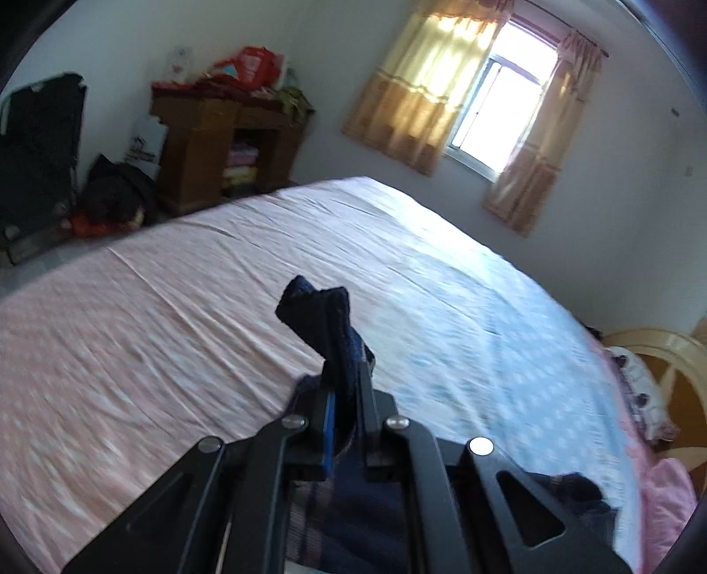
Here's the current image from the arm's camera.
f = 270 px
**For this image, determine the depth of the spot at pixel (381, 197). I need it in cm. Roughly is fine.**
94 cm

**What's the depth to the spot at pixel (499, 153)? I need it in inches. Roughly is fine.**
60 in

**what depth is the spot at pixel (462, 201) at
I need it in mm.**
1725 mm

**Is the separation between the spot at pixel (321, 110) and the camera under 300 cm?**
Yes

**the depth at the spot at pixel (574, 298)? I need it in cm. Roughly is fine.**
165 cm

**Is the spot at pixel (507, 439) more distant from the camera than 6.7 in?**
Yes

